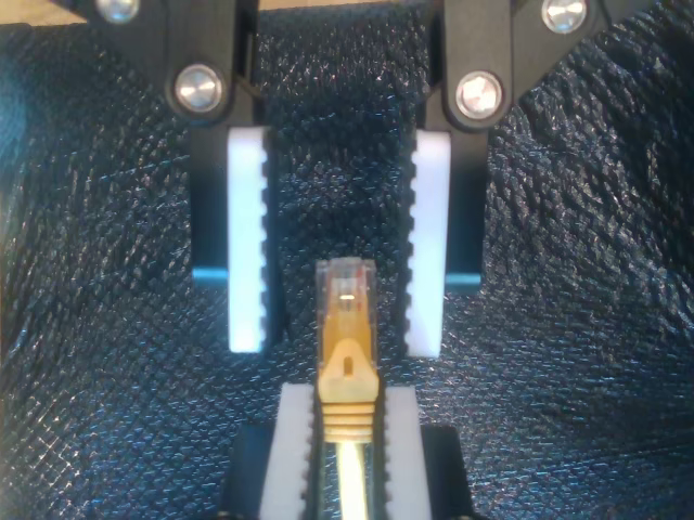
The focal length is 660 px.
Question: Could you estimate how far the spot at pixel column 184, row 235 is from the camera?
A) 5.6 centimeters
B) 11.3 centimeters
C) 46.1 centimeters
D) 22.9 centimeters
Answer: C

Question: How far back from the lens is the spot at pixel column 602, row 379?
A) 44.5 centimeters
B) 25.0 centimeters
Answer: A

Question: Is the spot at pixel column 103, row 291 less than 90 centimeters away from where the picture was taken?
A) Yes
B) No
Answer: A

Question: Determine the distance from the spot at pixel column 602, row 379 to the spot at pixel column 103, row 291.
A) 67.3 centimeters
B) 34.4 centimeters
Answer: B

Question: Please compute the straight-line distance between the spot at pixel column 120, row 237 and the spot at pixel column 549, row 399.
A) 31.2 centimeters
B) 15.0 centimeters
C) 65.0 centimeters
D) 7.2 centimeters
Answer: A

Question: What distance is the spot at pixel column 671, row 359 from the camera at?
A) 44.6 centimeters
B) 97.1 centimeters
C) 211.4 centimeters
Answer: A

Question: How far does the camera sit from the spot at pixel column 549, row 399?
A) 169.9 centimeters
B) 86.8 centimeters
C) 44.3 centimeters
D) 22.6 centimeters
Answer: C

